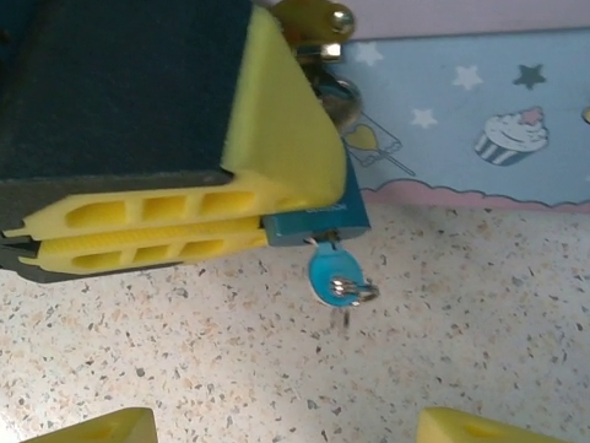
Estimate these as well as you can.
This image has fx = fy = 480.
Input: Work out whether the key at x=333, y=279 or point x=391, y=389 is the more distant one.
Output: The more distant is point x=391, y=389.
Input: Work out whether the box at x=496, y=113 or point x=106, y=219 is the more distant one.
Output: The more distant is the box at x=496, y=113.
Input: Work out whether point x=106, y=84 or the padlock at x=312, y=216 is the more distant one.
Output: The more distant is the padlock at x=312, y=216.
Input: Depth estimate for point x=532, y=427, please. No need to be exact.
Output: It's 17 cm away.
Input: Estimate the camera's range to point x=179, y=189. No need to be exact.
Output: 8 cm.
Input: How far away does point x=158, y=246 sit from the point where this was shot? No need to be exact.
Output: 11 cm from the camera.
